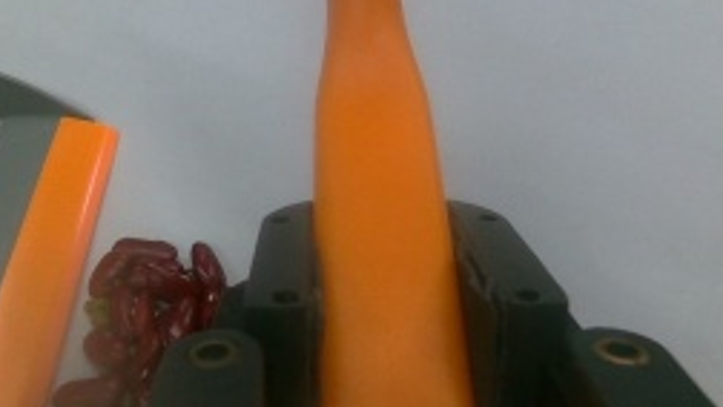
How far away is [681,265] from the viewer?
181 millimetres

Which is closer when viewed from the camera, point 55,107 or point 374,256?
point 374,256

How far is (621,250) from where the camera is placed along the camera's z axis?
0.597 ft

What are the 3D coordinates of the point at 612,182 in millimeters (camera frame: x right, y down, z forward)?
(76, -6, 195)

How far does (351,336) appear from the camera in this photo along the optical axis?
0.282 ft

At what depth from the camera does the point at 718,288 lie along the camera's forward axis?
17.8cm

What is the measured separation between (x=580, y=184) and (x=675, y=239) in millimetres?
30

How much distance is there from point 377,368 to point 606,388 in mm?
30

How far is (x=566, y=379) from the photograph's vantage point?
0.232 feet

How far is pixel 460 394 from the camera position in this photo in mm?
83

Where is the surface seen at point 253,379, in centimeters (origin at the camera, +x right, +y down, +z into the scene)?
(-1.1, 1.9, 6.5)

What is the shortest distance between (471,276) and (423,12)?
0.539ft

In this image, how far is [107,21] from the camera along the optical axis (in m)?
0.214

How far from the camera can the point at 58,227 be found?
161mm

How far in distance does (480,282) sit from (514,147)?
12.2 centimetres

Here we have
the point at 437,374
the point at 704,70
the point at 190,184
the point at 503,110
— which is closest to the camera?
the point at 437,374

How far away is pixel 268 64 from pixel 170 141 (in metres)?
0.044

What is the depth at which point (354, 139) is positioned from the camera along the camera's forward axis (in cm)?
10.9

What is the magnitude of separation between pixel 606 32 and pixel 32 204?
20.2cm

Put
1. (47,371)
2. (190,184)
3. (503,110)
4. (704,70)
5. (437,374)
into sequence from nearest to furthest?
(437,374) < (47,371) < (190,184) < (503,110) < (704,70)

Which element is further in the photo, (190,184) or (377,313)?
(190,184)

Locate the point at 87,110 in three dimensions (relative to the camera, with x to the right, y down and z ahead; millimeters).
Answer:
(-86, -29, 191)

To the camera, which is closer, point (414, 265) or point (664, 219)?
point (414, 265)
